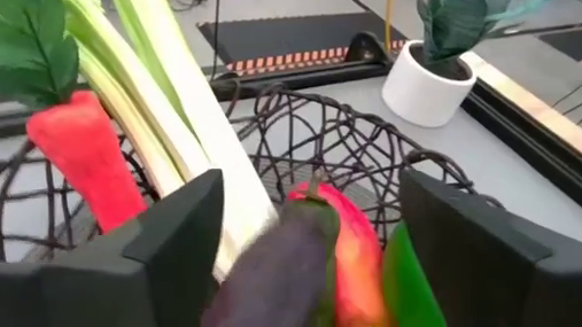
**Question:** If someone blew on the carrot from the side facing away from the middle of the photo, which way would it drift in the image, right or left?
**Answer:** right

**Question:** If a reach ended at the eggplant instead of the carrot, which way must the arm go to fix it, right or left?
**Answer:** left

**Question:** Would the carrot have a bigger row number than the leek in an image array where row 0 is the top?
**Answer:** yes

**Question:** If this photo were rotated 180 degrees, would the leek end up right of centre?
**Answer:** yes

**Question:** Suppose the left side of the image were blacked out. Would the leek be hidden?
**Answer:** yes

